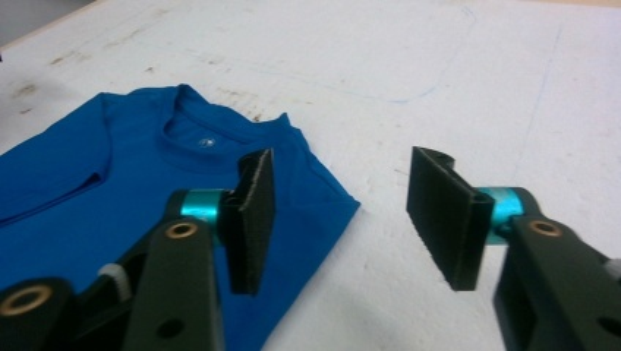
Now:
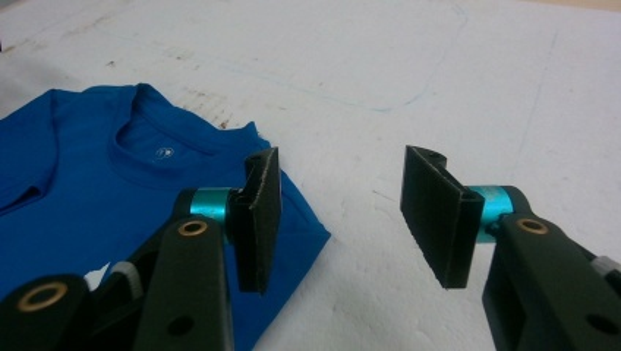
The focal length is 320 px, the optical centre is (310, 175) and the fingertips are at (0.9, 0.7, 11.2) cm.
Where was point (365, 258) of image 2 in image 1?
[391, 225]
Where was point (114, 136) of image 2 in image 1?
[162, 129]
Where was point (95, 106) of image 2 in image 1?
[141, 105]
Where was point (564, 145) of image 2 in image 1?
[568, 126]
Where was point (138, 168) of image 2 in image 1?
[185, 156]
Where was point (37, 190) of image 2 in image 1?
[98, 177]
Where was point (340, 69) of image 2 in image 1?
[360, 67]
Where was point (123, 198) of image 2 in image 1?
[173, 181]
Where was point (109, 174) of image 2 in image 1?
[159, 162]
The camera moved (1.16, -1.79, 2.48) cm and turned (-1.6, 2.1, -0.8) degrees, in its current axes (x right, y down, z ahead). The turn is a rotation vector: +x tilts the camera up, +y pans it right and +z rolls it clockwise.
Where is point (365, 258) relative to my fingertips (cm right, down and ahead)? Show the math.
Match in image 1: (391, 225)
Lens distortion: small
Without the rotation = (391, 225) rotated by (1.6, -2.1, 0.8) degrees = (378, 217)
Parallax in y = 217 - 258 = -41 px
Pixels from centre = 217 - 175 = 42 px
Depth = (focal length × move down - pixels from centre × move ahead) / parallax = (320 × (-1.79) - 42 × 2.48) / (-41) = (-572.8 - 104.16) / (-41) = -676.96 / (-41) = 16.5 cm
Right of the camera = (x - centre x) × depth / focal length = (365 - 310) × 16.5 / 320 = 2.8 cm
Down from the camera = (y - centre y) × depth / focal length = (258 - 175) × 16.5 / 320 = 4.3 cm
From the fingertips = (right, down, depth) - fingertips = (2.8, 4.3, 16.5) - (0.9, 0.7, 11.2) = (1.9, 3.6, 5.3) cm
Between the fingers? no
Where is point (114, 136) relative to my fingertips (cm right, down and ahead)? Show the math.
Match in image 1: (162, 129)
Lens distortion: small
Without the rotation = (162, 129) rotated by (1.6, -2.1, 0.8) degrees = (148, 117)
Parallax in x = 148 - 114 = 34 px
Pixels from centre = 148 - 310 = -162 px
Depth = (focal length × move right - pixels from centre × move ahead) / parallax = (320 × 1.16 - (-162) × 2.48) / 34 = (371.2 - (-401.76)) / 34 = 772.96 / 34 = 22.7 cm
Right of the camera = (x - centre x) × depth / focal length = (114 - 310) × 22.7 / 320 = -13.9 cm
Down from the camera = (y - centre y) × depth / focal length = (136 - 175) × 22.7 / 320 = -2.8 cm
From the fingertips = (right, down, depth) - fingertips = (-13.9, -2.8, 22.7) - (0.9, 0.7, 11.2) = (-14.8, -3.5, 11.5) cm
Between the fingers? no
